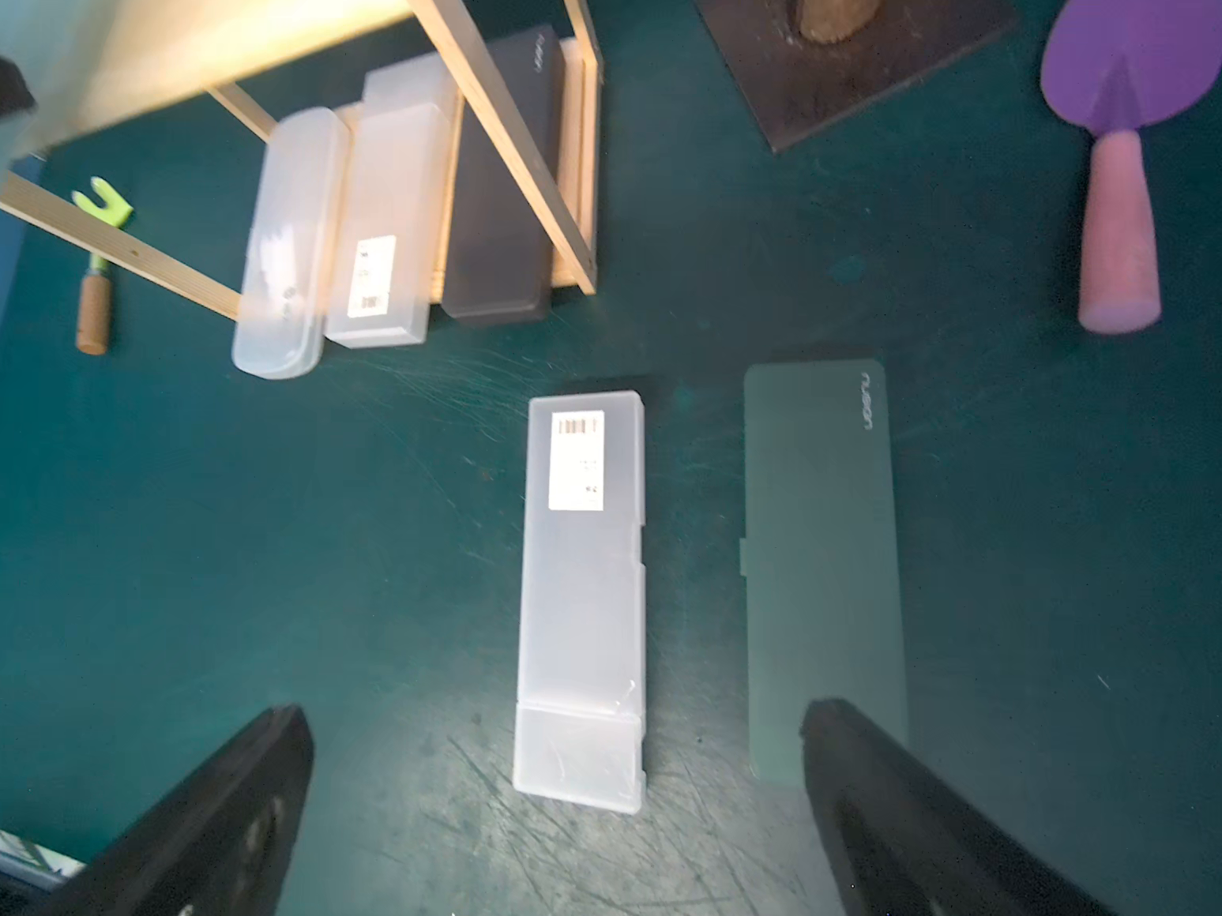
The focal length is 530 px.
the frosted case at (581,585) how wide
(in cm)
7.4 cm
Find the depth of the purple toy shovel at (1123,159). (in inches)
10.3 in
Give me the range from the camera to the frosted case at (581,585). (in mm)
309 mm
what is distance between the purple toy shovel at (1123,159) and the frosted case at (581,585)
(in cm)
34.0 cm
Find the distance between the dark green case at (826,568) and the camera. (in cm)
27.0 cm
